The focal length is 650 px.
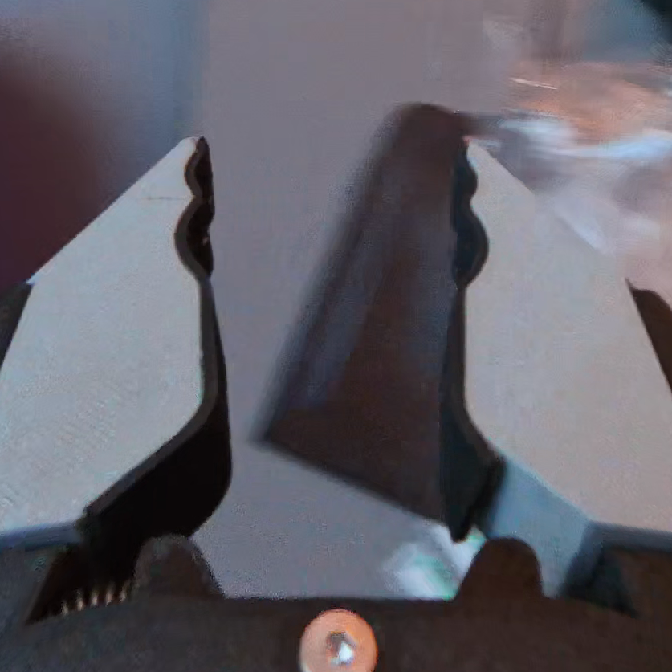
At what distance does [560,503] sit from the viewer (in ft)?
0.227

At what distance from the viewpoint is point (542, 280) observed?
0.309 ft

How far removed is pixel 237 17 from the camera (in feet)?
1.120

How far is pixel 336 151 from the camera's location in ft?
1.149

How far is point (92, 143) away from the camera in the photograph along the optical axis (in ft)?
1.245

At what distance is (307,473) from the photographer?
0.330 meters

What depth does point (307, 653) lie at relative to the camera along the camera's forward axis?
0.056 m
